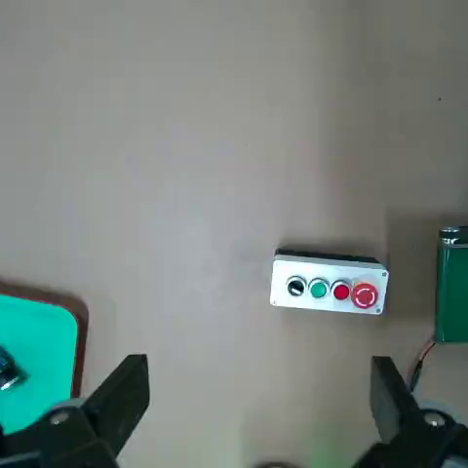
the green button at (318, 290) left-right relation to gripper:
Right.
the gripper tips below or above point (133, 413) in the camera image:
Above.
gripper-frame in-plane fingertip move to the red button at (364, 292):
4.7 in right, 3.0 in down.
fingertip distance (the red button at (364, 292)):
16.1 in.
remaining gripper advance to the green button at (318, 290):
15.3 in.
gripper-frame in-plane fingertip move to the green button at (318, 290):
2.1 in right, 2.9 in down.
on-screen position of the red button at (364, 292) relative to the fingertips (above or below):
Above.
